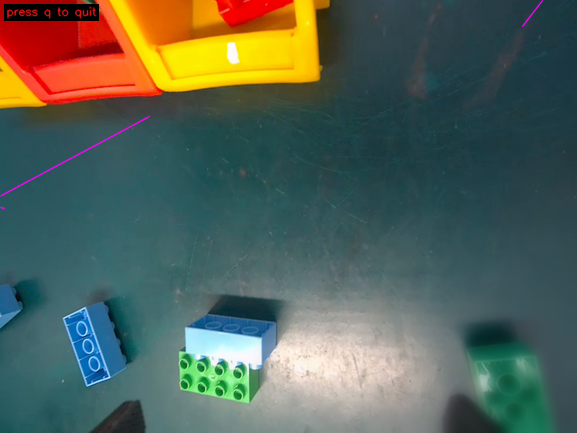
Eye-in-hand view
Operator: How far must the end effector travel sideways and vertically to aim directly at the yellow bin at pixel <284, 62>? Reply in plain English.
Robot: The lateral and vertical move bringing the gripper in line with the yellow bin at pixel <284, 62> is 0.2 inches to the right and 3.8 inches up.
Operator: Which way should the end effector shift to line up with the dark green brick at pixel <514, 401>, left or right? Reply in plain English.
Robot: To reach the dark green brick at pixel <514, 401>, the hand has to go right.
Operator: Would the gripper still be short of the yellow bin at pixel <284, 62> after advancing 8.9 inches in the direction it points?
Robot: No.
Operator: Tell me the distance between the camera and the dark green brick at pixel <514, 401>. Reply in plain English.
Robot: Measured from the camera, the dark green brick at pixel <514, 401> is 6.9 inches away.
